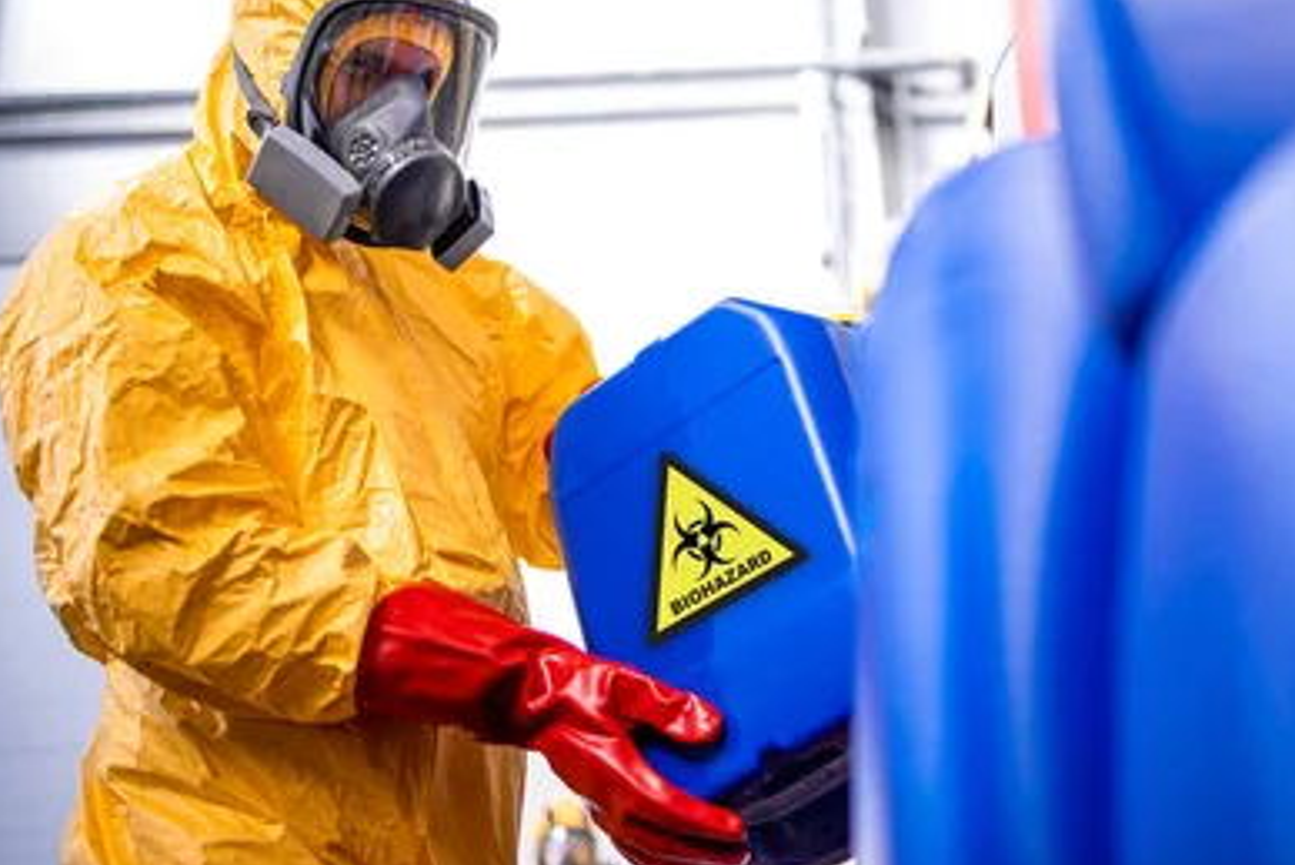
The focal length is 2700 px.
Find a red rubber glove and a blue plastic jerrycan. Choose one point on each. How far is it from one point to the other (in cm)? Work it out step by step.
Red rubber glove: at (552, 719), depth ≈ 203.5 cm
Blue plastic jerrycan: at (732, 556), depth ≈ 190.1 cm
Gap in the image plane ≈ 19.8 cm
Depth gap = 203.5 - 190.1 = 13.4 cm
Distance = √(gap in the image plane² + depth gap²) = √(19.8² + 13.4²) = 23.9 cm
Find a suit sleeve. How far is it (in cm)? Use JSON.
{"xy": [195, 492], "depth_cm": 205.8}
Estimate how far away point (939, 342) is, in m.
1.34
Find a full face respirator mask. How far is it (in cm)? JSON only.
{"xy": [378, 111], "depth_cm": 231.7}
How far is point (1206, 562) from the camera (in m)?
1.22
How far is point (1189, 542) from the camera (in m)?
1.23
